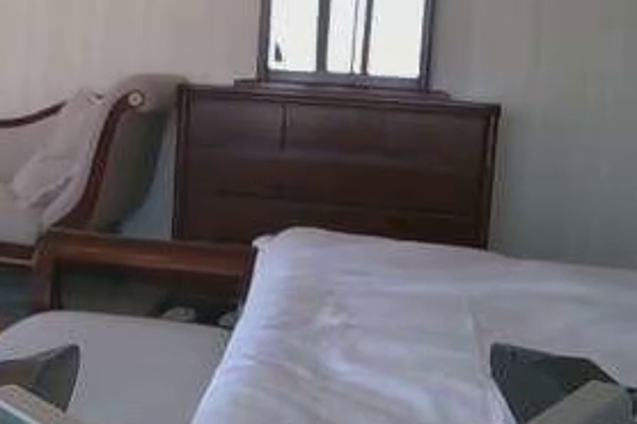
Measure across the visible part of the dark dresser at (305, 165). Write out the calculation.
Physical size ≈ 113.5 cm
Endpoints: (178, 159), (491, 174)
Size in pixels = √((491 - 178)² + (174 - 159)²) = 313 px
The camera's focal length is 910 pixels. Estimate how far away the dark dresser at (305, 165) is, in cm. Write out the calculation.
Depth = focal length × physical size / size in pixels = 910 × 113.5 / 313 = 330.0 cm
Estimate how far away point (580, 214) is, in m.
3.63
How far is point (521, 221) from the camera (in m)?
3.66
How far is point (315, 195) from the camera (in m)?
3.30
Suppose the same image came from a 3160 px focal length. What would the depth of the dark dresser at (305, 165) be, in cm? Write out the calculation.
Depth = focal length × physical size / size in pixels = 3160 × 113.5 / 313 = 1145.9 cm
